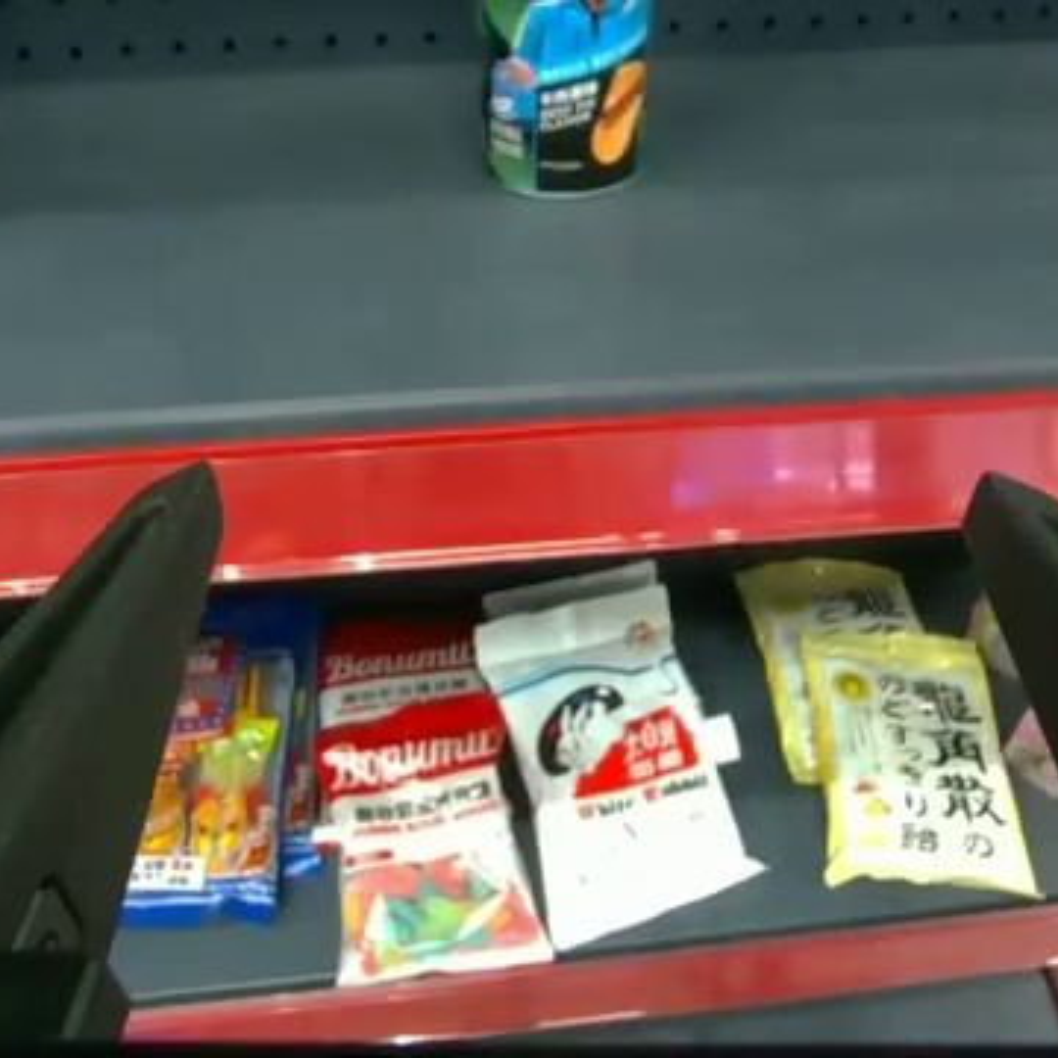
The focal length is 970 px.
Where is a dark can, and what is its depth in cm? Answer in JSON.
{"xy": [565, 86], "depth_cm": 34.7}
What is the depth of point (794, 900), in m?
0.603
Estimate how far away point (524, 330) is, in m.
0.304
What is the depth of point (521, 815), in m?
0.632
